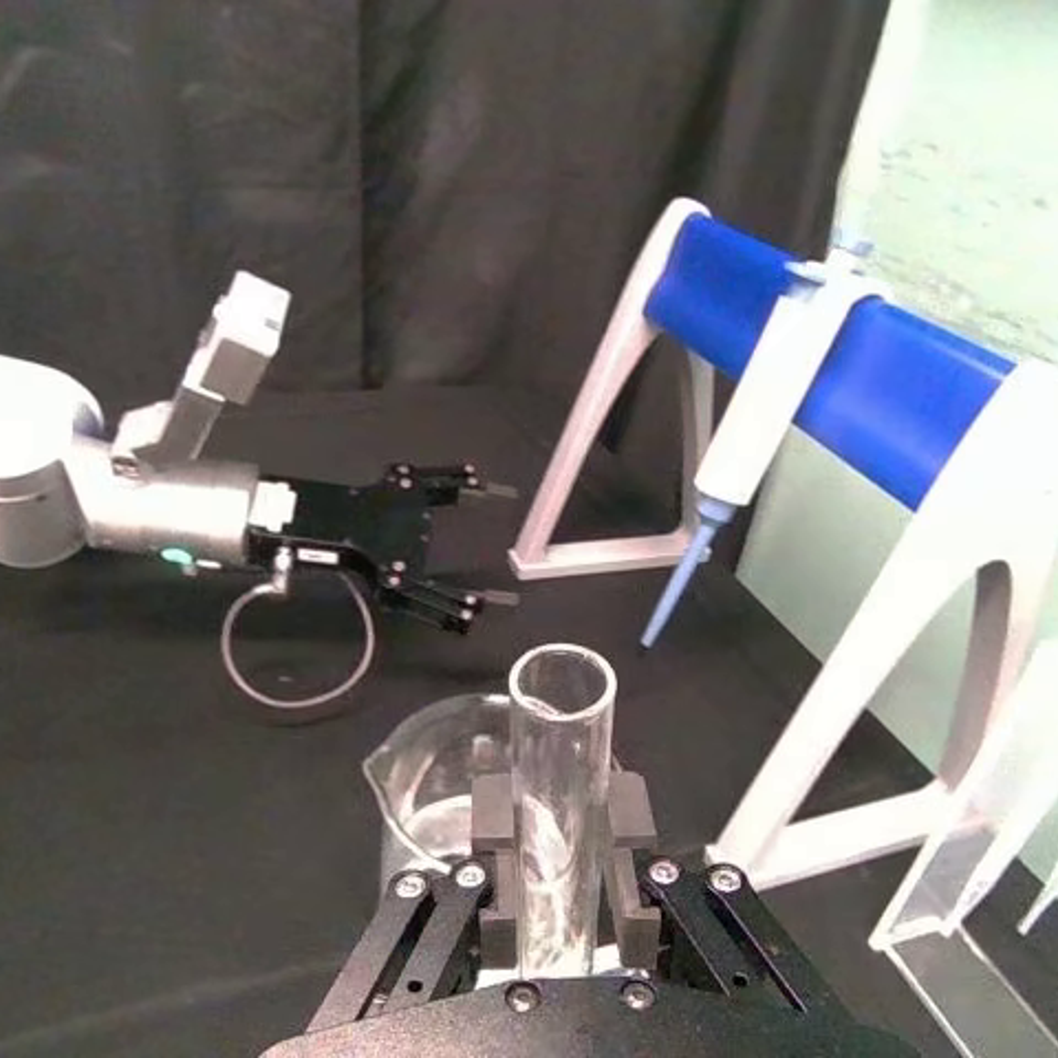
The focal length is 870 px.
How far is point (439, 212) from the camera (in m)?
0.84
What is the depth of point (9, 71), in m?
0.67
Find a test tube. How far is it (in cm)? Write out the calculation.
Location: (560, 682)
Endpoints: (516, 811), (605, 811)
Apparent size = 605 - 516 = 89 px
True size ~ 1.5 cm
Distance from the camera = focal length * true size / apparent size = 870 * 1.5 / 89 = 14.7 cm
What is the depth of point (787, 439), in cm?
102.7
